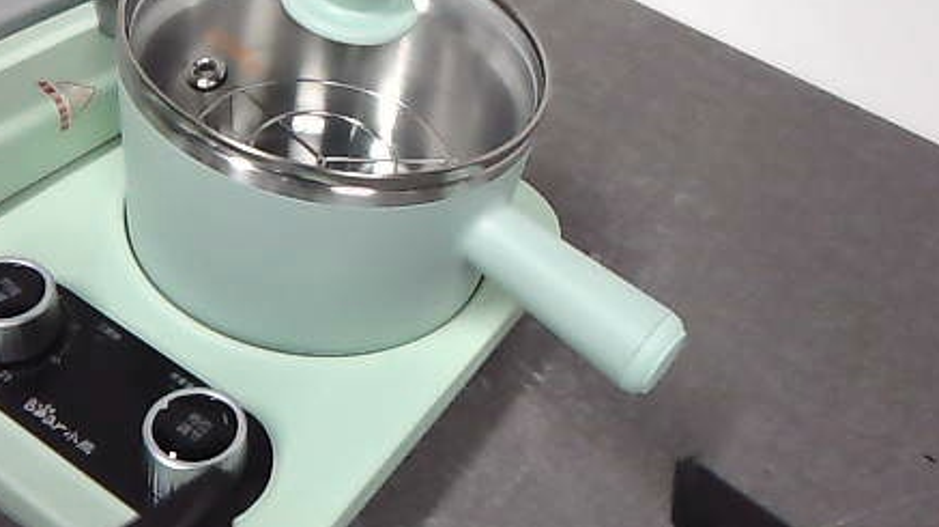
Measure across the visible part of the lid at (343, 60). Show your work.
Real size ≈ 15.5 cm
Endpoints: (121, 60), (542, 60)
Apparent size = 542 - 121 = 421 px
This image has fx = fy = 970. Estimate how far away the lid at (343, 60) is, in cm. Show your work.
Depth = focal length · real size / apparent size = 970 · 15.5 / 421 = 35.7 cm
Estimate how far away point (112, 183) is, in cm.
40.6
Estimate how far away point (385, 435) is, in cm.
35.1
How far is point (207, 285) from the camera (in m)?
0.352
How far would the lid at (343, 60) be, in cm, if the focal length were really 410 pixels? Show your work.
Depth = focal length · real size / apparent size = 410 · 15.5 / 421 = 15.1 cm
